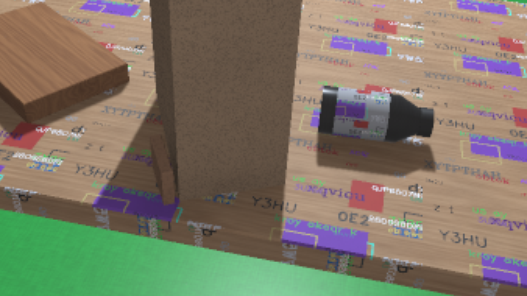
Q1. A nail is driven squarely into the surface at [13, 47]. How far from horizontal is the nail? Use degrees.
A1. 90

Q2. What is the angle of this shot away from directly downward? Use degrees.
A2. 50

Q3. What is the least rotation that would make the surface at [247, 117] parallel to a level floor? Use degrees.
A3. 90

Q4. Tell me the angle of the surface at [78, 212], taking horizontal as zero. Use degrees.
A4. 89

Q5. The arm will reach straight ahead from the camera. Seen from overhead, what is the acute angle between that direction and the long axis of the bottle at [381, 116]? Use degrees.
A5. 84

